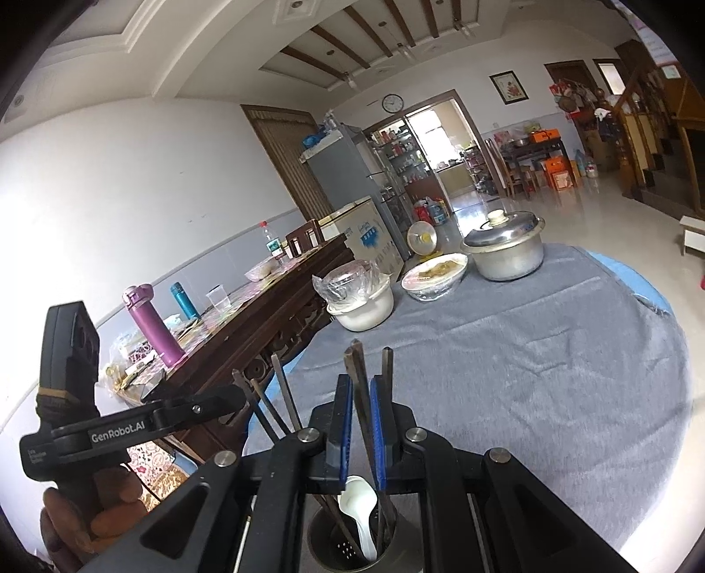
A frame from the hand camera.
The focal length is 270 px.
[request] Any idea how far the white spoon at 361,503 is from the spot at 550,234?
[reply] roughly 2573mm
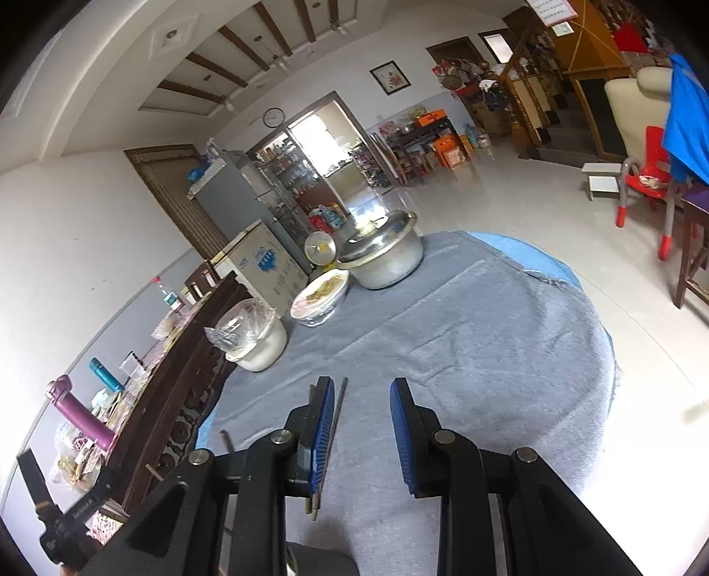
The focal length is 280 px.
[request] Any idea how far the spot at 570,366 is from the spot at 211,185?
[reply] roughly 3366mm
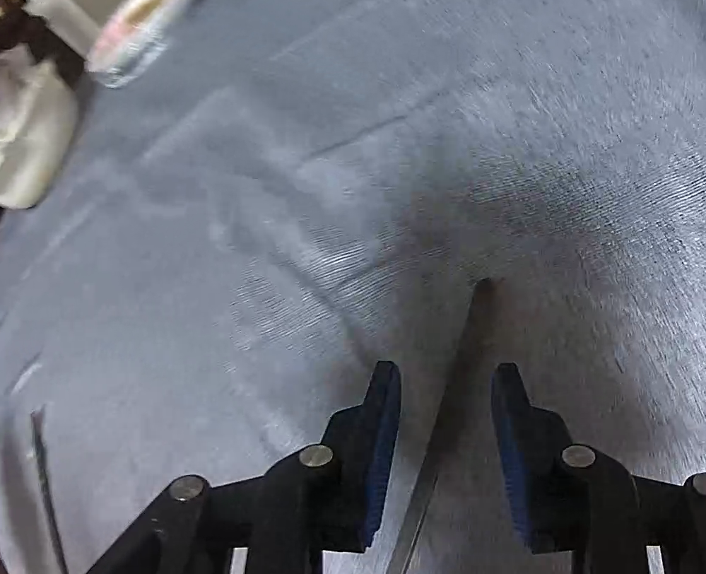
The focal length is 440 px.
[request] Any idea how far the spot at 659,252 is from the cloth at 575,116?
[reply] roughly 65mm
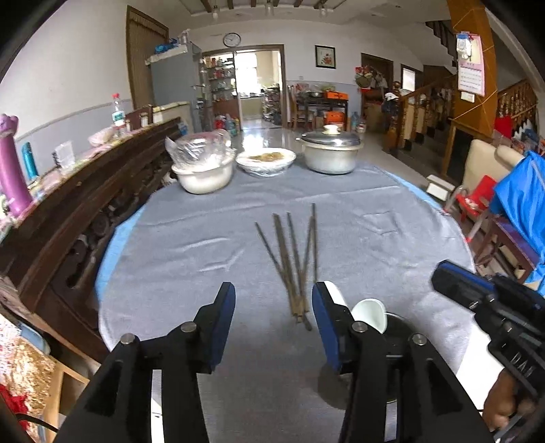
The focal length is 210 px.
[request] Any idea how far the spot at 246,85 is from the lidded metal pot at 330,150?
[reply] roughly 4694mm
